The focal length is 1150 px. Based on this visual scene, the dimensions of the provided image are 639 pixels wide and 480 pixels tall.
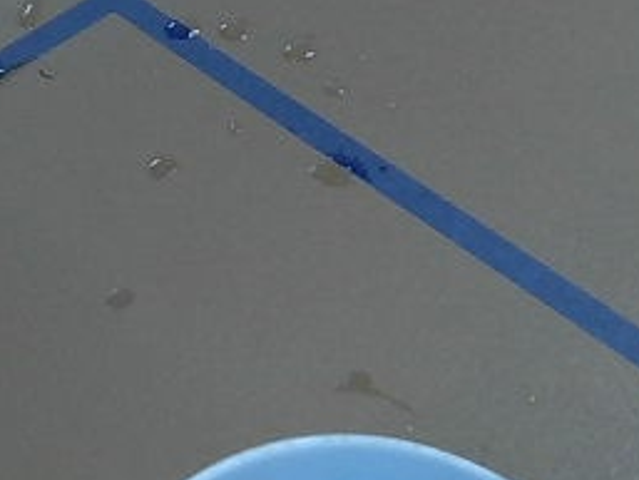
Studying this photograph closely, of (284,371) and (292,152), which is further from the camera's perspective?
(292,152)

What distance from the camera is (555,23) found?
13.96 inches

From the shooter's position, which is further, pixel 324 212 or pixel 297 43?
pixel 297 43

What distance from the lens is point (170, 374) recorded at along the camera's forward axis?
10.38 inches

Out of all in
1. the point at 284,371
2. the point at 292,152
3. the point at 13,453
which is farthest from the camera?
the point at 292,152

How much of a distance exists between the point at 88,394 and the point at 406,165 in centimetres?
10.8

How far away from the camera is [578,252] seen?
0.299m

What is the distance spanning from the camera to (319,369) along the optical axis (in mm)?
269

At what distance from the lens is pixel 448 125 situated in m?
0.324

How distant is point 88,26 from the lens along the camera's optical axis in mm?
338

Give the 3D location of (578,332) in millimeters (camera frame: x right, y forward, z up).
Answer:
(62, 283, -22)

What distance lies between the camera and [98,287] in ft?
0.910

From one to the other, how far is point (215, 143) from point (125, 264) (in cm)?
4.8

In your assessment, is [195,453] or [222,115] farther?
[222,115]

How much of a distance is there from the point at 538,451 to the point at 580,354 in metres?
0.030

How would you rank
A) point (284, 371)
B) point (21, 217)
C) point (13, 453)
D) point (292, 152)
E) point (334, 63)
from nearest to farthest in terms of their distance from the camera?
1. point (13, 453)
2. point (284, 371)
3. point (21, 217)
4. point (292, 152)
5. point (334, 63)

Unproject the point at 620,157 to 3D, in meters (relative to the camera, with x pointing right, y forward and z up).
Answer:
(0.080, 0.321, 0.022)

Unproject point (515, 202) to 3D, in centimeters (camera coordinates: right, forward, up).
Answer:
(5.1, 30.8, 0.9)

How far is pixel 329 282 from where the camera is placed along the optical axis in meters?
0.285

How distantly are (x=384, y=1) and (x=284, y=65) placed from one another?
0.042 metres

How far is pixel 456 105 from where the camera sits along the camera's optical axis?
1.079ft

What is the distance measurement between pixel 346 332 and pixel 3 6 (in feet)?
0.494
